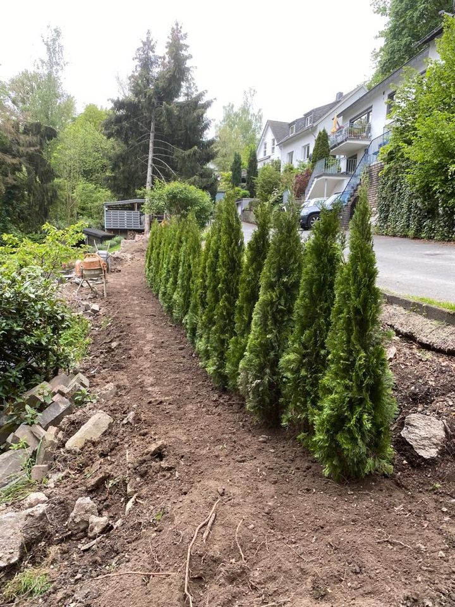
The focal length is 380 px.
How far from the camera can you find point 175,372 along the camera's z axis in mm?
4840

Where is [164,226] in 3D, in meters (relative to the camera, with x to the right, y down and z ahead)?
(-1.76, -2.15, 10.76)

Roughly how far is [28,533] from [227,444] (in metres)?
1.41

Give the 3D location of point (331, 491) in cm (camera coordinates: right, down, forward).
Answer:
(60, 109, 222)

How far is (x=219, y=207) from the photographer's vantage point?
452 centimetres

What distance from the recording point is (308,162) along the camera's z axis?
33031 millimetres

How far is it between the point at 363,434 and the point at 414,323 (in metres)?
1.70

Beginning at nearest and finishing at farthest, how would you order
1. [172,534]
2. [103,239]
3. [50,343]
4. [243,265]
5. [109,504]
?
[172,534]
[109,504]
[243,265]
[50,343]
[103,239]

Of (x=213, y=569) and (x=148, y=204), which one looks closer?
(x=213, y=569)

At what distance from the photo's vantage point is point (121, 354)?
5.70 m

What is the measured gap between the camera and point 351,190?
18.9 m

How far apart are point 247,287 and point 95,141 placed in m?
37.6

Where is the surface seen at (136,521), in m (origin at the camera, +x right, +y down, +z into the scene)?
(-0.54, 1.30, 2.29)

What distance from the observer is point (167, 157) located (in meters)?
27.5

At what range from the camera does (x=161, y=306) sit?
863cm

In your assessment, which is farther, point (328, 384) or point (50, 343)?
point (50, 343)

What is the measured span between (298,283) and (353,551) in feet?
6.10

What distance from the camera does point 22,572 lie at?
2.21 meters

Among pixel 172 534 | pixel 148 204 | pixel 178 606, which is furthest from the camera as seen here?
pixel 148 204

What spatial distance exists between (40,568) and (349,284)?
2437mm

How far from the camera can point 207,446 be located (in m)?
2.97

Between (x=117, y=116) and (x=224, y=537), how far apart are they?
28.7m
